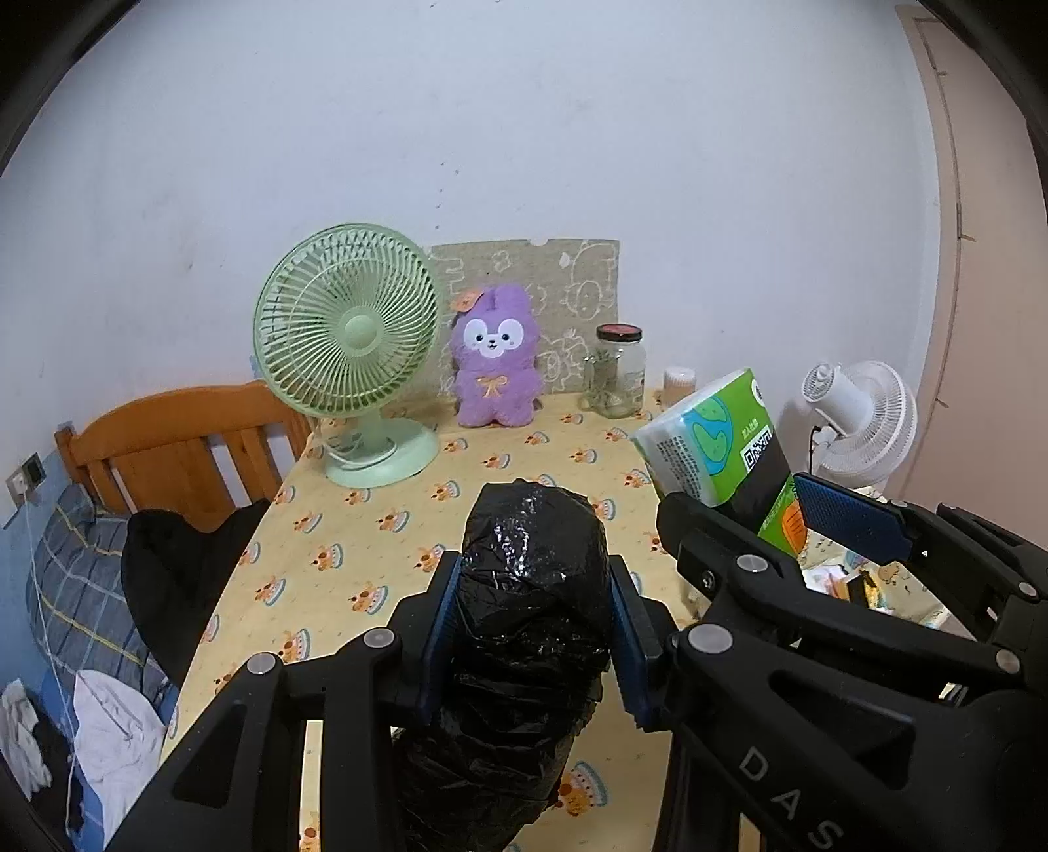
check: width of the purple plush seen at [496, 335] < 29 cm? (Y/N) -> Y
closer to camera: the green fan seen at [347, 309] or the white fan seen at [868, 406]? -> The green fan
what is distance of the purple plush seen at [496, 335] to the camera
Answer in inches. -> Approximately 23.0 in
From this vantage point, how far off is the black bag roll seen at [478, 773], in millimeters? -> Approximately 77 mm
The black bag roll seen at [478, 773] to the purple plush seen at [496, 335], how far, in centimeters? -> Approximately 57.3 cm
